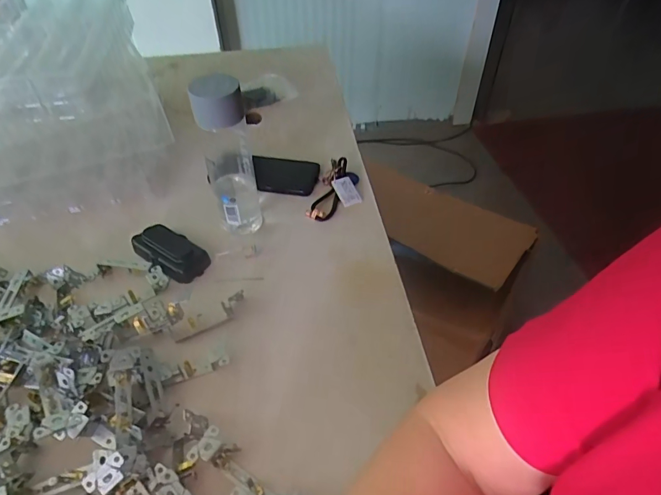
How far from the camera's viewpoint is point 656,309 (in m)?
0.202

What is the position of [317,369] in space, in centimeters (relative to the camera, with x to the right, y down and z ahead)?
(-1.3, 12.7, 43.8)

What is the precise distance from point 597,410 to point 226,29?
1.870m

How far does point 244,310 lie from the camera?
48.8 cm

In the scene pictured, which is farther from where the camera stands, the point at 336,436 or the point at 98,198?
the point at 98,198

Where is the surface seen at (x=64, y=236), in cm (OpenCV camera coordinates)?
(-37.5, -1.5, 59.7)

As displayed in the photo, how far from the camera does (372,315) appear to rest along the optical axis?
1.600ft

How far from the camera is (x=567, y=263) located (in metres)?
1.717

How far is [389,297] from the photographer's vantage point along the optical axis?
0.501 m

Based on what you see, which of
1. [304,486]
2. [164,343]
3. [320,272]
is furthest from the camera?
[320,272]

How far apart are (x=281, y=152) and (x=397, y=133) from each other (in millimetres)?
1884

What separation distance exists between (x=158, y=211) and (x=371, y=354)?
0.377 m

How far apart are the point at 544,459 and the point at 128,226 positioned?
0.576 m

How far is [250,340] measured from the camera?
0.461 metres

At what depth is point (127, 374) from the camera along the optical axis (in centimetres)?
39.6

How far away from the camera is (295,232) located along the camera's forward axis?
0.581 meters

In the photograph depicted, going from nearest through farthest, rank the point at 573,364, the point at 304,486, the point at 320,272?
the point at 573,364 → the point at 304,486 → the point at 320,272

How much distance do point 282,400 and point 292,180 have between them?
1.176 feet

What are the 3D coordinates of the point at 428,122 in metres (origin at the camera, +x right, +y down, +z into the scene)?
(0.578, -0.739, 2.511)

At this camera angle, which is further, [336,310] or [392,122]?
[392,122]

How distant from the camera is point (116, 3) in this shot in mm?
678

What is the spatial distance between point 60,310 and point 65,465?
0.184 metres

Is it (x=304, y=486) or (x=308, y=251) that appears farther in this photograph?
(x=308, y=251)
